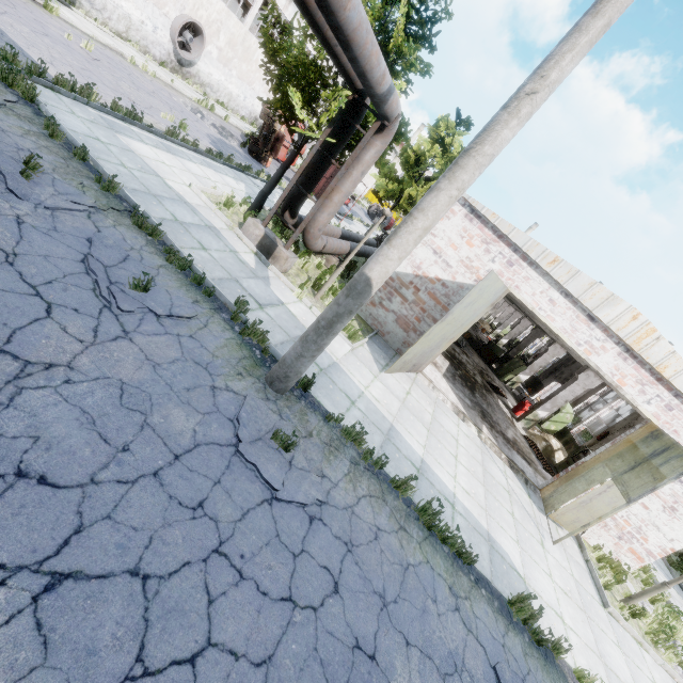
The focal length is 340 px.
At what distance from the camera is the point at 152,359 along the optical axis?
471cm

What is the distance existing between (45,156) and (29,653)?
7.83 m

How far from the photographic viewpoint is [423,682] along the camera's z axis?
3.96 meters

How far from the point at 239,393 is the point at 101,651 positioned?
322 centimetres

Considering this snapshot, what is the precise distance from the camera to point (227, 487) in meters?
4.09

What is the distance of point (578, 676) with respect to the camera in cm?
584

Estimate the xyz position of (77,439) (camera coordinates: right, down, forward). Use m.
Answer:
(-2.61, 0.97, 3.38)

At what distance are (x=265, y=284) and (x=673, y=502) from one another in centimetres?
1345

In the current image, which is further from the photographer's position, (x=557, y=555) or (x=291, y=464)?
(x=557, y=555)

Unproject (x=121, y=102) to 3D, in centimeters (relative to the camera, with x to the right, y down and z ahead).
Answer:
(-754, -816, 1169)

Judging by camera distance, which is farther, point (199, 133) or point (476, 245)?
point (199, 133)

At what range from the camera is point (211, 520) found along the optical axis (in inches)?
145

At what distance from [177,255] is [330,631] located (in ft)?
20.9

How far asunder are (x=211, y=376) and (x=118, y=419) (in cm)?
156

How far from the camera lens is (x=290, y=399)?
6.05 meters

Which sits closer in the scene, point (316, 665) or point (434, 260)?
point (316, 665)

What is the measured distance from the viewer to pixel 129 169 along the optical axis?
8.47 m

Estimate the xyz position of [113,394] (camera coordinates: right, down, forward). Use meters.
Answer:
(-2.65, 0.61, 3.97)

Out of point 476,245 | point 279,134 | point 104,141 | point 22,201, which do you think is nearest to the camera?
point 22,201

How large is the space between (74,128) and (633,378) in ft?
52.7

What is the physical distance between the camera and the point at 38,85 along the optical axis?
27.7 feet

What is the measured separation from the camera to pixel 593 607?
815cm

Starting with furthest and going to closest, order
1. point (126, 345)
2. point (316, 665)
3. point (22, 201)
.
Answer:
point (22, 201) → point (126, 345) → point (316, 665)
